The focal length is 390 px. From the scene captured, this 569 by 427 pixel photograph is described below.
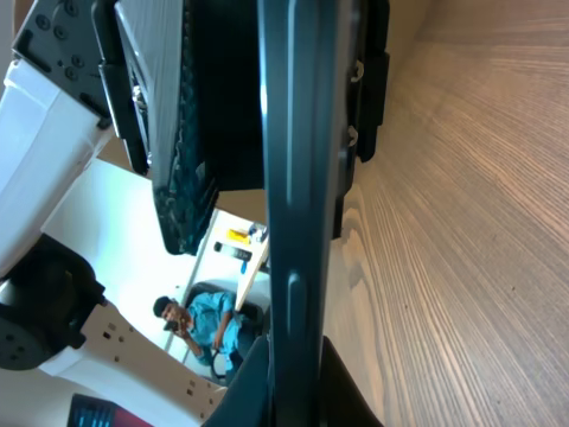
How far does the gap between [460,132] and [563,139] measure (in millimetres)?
156

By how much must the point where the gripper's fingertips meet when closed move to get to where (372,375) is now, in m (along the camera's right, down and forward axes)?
(0.104, 0.160, 0.364)

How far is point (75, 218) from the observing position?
285.5 cm

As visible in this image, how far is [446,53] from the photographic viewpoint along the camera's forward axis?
21.84 inches

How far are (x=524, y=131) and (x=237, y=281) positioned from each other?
2.656 meters

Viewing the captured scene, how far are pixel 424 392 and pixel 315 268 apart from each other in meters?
0.361

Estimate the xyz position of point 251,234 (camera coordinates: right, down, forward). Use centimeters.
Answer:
(-20.4, 13.1, 245.9)

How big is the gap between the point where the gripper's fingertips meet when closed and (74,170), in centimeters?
21.6

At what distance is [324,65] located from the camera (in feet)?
0.156

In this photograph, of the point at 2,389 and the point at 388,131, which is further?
the point at 2,389

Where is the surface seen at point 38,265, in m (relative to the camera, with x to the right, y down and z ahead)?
(-0.202, 0.042, 0.320)

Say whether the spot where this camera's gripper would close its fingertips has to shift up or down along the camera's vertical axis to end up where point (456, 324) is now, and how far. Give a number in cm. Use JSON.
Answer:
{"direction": "down", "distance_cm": 6.7}

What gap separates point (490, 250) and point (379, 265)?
0.683 feet

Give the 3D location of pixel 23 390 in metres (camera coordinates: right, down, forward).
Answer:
(-2.119, 1.438, 3.162)

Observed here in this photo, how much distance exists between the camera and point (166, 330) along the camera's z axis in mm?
2984

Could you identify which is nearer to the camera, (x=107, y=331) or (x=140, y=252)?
(x=107, y=331)

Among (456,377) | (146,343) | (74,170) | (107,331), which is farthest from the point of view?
(146,343)

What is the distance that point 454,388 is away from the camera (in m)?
0.325

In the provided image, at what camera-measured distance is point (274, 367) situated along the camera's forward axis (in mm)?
69

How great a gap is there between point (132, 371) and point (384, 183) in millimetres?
441

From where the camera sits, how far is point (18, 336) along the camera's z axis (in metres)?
0.297

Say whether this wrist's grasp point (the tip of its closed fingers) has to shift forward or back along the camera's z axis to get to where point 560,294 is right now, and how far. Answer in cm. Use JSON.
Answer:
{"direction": "forward", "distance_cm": 16.4}

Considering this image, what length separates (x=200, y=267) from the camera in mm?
2859

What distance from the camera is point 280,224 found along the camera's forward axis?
2.27 inches

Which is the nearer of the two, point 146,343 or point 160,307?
point 146,343

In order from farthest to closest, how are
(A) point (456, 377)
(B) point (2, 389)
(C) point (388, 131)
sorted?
(B) point (2, 389) → (C) point (388, 131) → (A) point (456, 377)

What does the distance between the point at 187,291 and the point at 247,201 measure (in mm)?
2234
